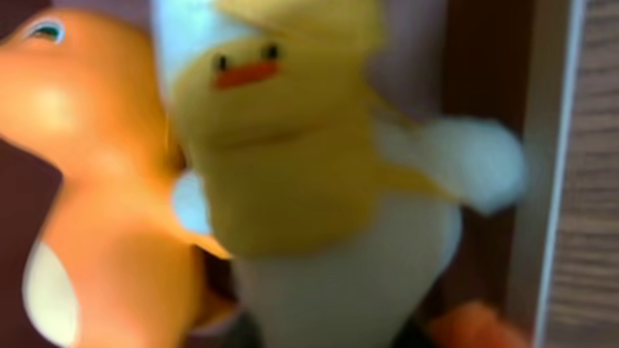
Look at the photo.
What's the remaining forward stroke to the orange toy animal at [116, 290]? Answer in a sentence.
=> In the pointing direction, the distance still to close between the jaws and the orange toy animal at [116, 290] is 12 mm.
Determine whether the orange toy animal at [116, 290] is positioned to the right of the gripper in the frame. Answer yes or no.
=> no
For the orange toy animal at [116, 290], give the up-or-down offset from the gripper's boresight in the wrist image. Answer in a sentence.
=> The up/down move of the end effector in its own frame that lines it up with the orange toy animal at [116, 290] is 15 mm down.
